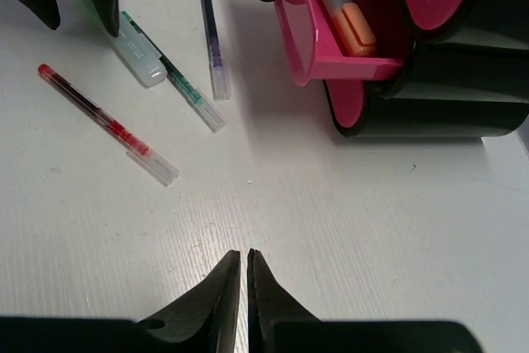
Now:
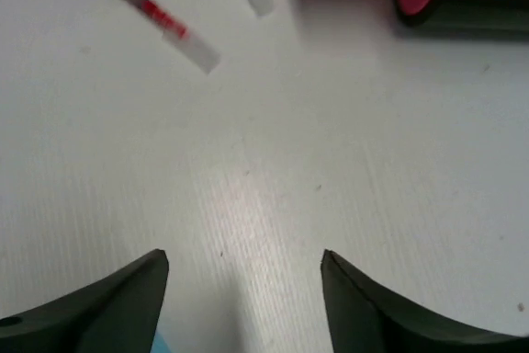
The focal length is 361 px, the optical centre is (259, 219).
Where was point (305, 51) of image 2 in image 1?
[255, 159]
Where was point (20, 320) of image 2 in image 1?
on the gripper
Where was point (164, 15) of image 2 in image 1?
[129, 135]
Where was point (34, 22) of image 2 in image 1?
[9, 145]
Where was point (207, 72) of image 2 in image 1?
[166, 184]
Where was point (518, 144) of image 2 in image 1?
[446, 233]
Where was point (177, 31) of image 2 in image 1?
[140, 149]
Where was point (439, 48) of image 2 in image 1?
[373, 151]
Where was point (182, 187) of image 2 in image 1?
[142, 291]
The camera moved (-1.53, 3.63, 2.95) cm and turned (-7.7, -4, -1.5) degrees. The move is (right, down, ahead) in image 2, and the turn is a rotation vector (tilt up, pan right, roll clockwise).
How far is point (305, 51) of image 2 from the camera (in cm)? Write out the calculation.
In image 1: (255, 159)
Lens distortion: small
Without the rotation = (255, 159) rotated by (7.7, 4, 1.5) degrees = (283, 108)
Shift in y = 108 - 51 = 57 px
Pixels from centre = 108 - 219 = -111 px
Depth = (focal length * move down - pixels from centre * move ahead) / shift = (361 * 3.63 - (-111) * 2.95) / 57 = (1310.43 - (-327.45)) / 57 = 1637.88 / 57 = 28.7 cm
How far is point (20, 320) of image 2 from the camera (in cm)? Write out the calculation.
In image 1: it moves with the camera, so can't triangulate
Depth by eye: about 7.7 cm
